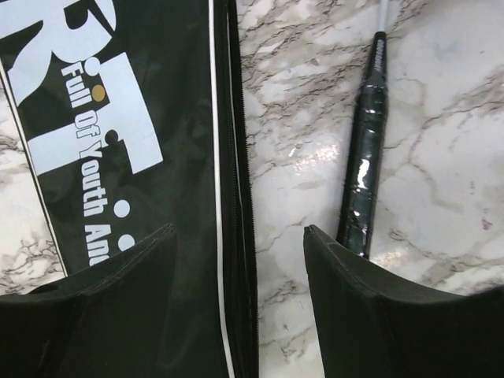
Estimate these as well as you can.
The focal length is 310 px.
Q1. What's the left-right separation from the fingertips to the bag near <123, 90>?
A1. 8.6 centimeters to the left

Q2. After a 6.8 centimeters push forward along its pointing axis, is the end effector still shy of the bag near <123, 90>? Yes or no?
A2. yes

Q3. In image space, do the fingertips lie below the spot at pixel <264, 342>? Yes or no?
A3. no

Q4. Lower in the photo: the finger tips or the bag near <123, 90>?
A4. the finger tips

